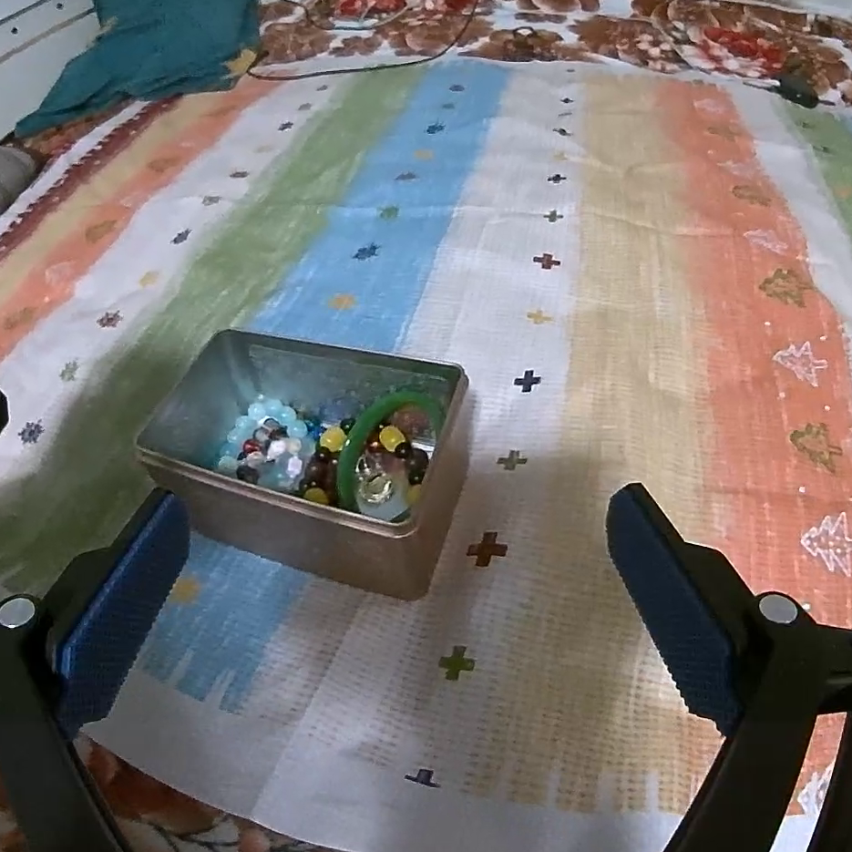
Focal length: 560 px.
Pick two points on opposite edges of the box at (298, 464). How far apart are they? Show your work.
Actual size ≈ 11.0 cm
Endpoints: (271, 558), (334, 346)
Size in the image = √((334 − 271)² + (558 − 346)²) = 221 px
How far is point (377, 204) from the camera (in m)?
0.487
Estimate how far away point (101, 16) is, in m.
1.003
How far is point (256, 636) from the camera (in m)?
0.224
